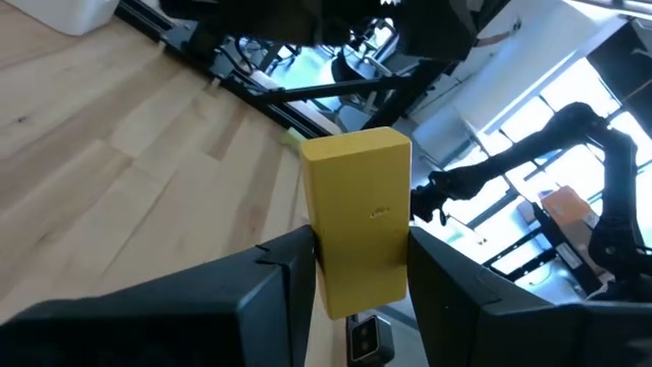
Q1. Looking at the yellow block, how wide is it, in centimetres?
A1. 2.8cm

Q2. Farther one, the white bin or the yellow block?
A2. the white bin

